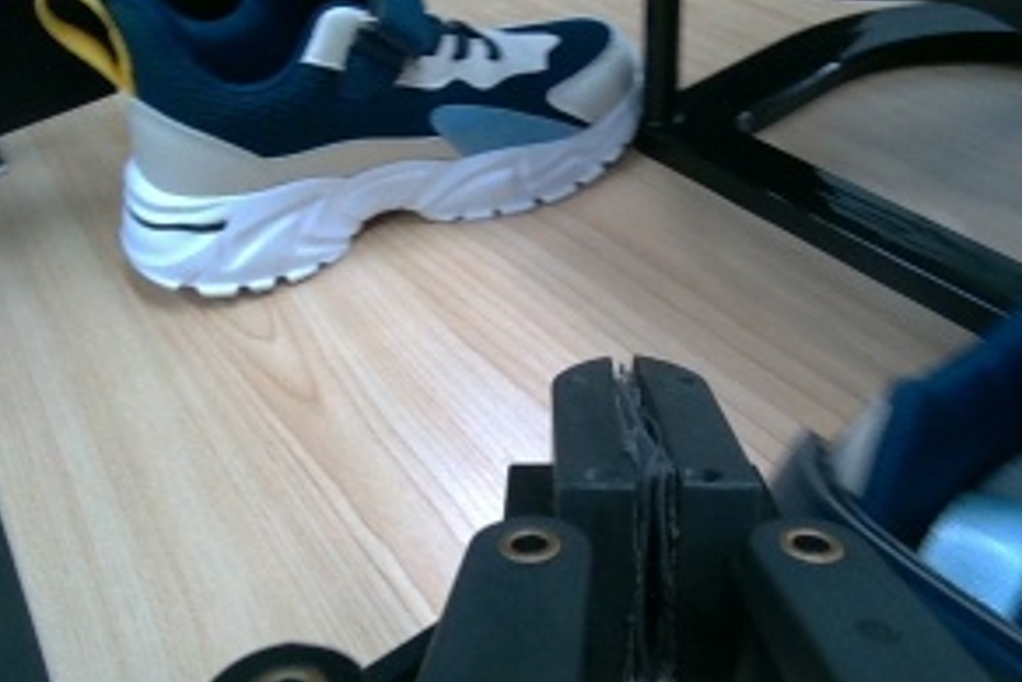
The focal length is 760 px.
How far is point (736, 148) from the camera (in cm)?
32.1
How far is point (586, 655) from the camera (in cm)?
6.0
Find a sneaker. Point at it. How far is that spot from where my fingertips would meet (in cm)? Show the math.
Where the fingertips would meet: at (618, 420), depth ≈ 11.2 cm
Sneaker: at (330, 106), depth ≈ 26.9 cm
Forward = object depth - fingertip depth = 26.9 - 11.2 = 15.7 cm
Right of the fingertips ≈ -8.9 cm
Down from the fingertips ≈ -10.2 cm
Distance = √(forward² + right² + down²) = √(15.7² + (-8.9)² + (-10.2)²) = 20.7 cm
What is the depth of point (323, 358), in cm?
27.4
